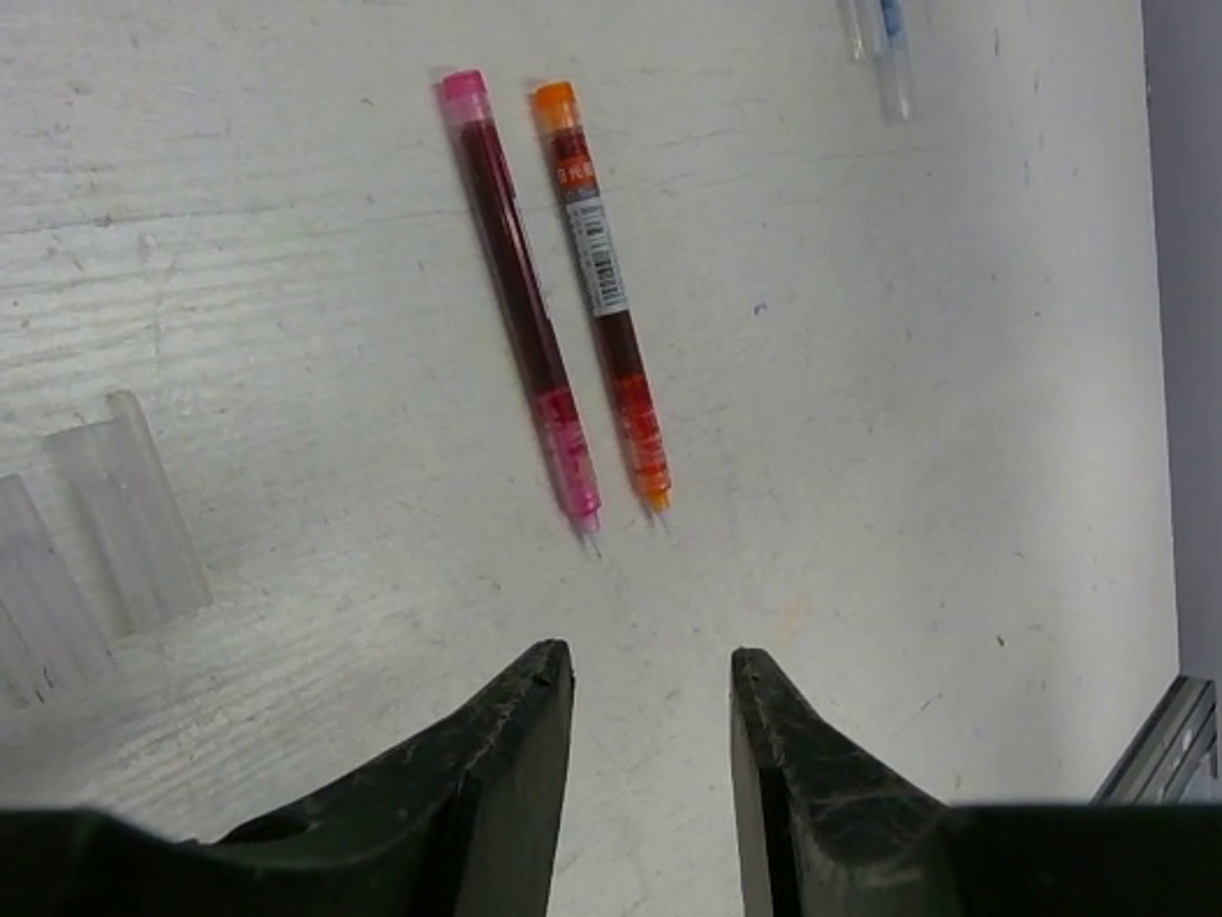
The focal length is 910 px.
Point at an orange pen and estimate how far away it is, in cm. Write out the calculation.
Position in the image: (556, 109)
Endpoints: (550, 84), (663, 511)
Apparent span = √((663 − 550)² + (511 − 84)²) = 442 px
True span ≈ 11.6 cm
Distance = focal length × true span / apparent span = 910 × 11.6 / 442 = 23.9 cm
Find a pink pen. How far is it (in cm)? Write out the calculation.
Position in the image: (464, 93)
Endpoints: (458, 75), (589, 536)
Apparent span = √((589 − 458)² + (536 − 75)²) = 479 px
True span ≈ 11.7 cm
Distance = focal length × true span / apparent span = 910 × 11.7 / 479 = 22.2 cm
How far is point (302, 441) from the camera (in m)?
0.195
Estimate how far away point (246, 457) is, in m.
0.187
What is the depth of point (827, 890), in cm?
6.1
